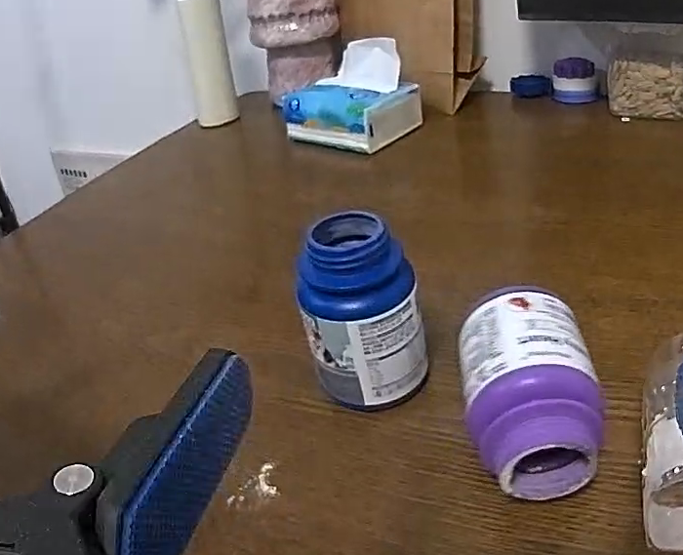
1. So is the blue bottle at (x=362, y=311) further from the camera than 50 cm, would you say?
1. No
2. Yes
1
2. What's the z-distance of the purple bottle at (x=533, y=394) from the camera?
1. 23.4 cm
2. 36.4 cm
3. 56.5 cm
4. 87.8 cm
1
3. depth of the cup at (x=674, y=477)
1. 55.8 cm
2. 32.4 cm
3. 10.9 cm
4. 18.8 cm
4
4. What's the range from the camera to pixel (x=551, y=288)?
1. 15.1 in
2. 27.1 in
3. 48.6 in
1
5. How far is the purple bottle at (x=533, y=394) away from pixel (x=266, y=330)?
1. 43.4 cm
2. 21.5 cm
2
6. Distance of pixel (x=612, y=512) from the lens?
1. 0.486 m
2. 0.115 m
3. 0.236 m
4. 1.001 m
3
